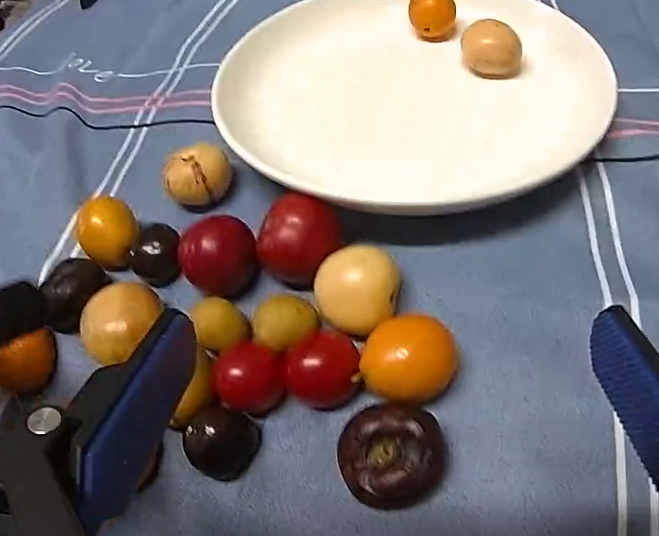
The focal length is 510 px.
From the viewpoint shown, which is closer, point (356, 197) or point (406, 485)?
point (406, 485)

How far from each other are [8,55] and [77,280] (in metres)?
0.426

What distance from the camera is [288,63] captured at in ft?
1.130

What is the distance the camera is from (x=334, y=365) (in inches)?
7.74

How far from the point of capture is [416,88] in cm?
31.8

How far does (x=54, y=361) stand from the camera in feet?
0.779

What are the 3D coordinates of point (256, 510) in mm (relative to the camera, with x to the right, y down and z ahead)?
(-31, 99, 187)

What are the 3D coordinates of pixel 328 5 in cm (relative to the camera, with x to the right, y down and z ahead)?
(-0.5, -20.4, 35.9)

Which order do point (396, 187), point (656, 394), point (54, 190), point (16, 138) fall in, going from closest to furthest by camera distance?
1. point (656, 394)
2. point (396, 187)
3. point (54, 190)
4. point (16, 138)

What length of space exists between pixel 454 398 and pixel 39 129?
369mm

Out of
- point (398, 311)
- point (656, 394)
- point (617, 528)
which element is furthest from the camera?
point (398, 311)

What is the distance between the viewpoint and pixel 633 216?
230 mm

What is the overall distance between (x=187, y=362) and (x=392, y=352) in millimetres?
96

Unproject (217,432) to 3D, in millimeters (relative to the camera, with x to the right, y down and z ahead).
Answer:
(-44, 65, 187)

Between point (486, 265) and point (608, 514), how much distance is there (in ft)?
0.424

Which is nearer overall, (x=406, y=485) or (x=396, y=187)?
(x=406, y=485)

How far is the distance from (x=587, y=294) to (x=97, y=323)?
0.742ft

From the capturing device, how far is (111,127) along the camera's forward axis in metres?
0.358

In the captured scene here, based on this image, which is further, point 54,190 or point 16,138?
point 16,138

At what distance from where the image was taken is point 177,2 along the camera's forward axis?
45.8 centimetres

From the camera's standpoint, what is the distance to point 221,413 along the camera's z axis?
193 millimetres

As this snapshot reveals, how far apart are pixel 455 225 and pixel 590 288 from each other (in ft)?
0.246

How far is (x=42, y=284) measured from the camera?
0.249 metres
